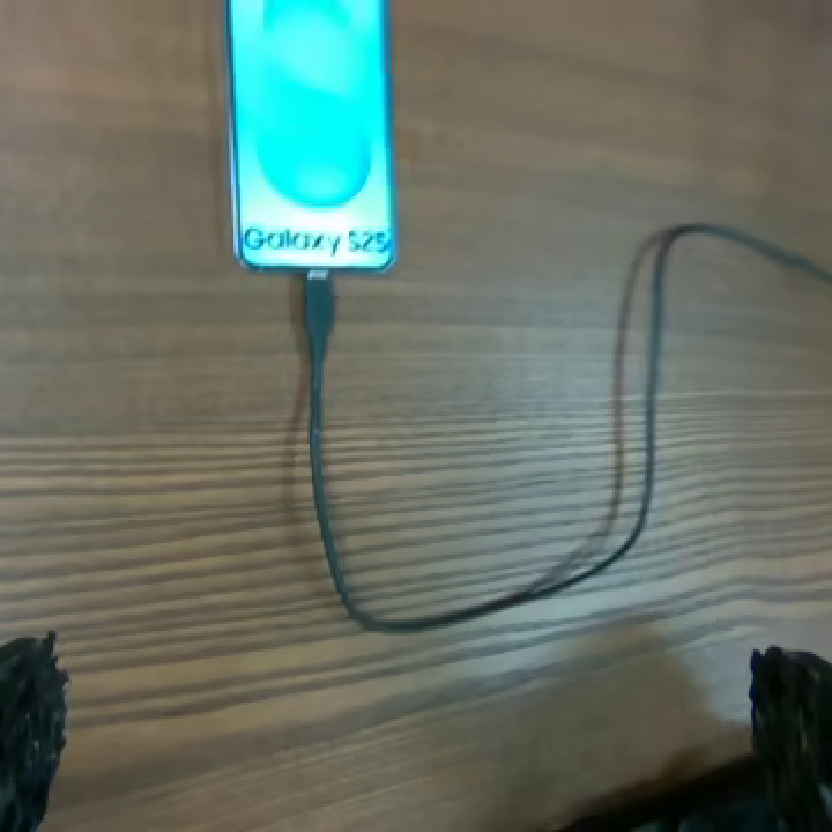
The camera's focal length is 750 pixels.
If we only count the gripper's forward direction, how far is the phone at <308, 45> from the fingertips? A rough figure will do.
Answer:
Estimated 0.28 meters.
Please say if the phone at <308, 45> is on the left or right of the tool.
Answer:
It's left for the phone at <308, 45>.
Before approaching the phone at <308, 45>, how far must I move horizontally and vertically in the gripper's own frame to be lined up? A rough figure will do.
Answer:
Shift 0.05 meters left and 0.08 meters up.
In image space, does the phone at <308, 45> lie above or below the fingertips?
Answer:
In the frame, the phone at <308, 45> is above the fingertips.
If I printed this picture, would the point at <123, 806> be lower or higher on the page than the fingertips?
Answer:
The point at <123, 806> is lower in the picture.
